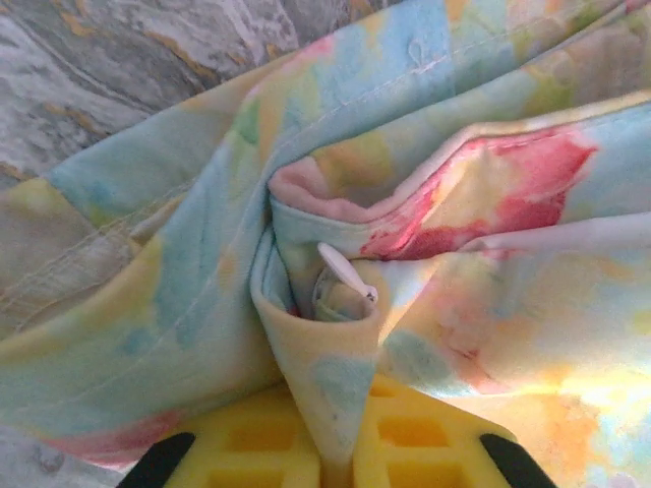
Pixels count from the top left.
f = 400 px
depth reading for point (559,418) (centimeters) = 10.7
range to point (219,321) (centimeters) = 6.4
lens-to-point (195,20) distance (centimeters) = 6.6
